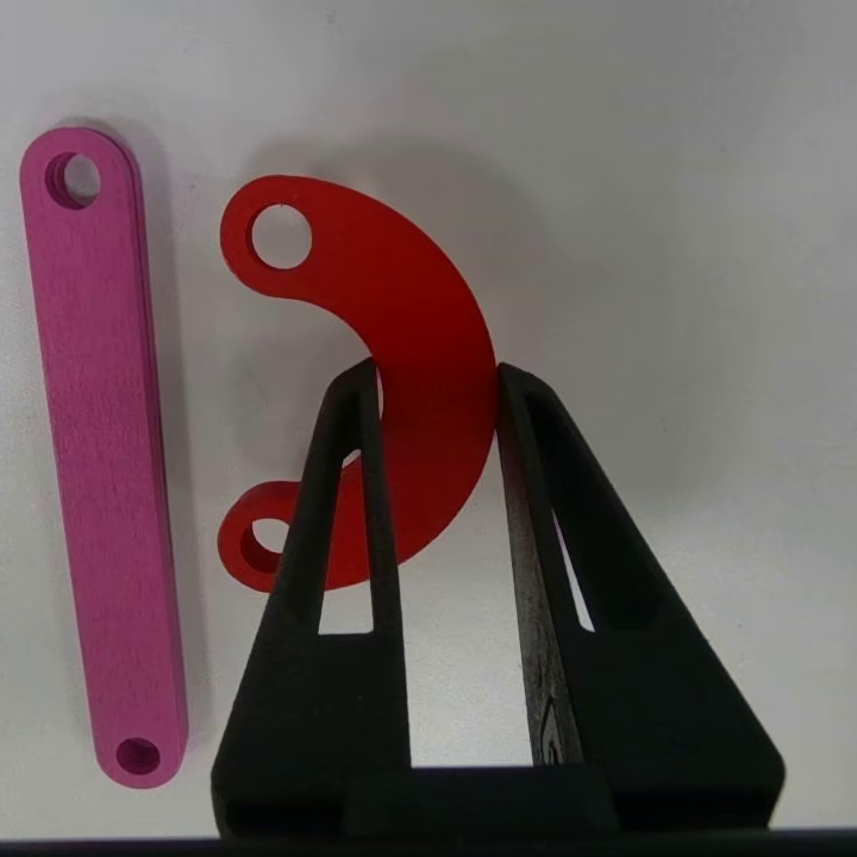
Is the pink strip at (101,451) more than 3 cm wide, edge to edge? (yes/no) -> No.
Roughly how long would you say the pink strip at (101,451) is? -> ~12.8 cm.
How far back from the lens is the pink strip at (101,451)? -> ~14.0 cm.
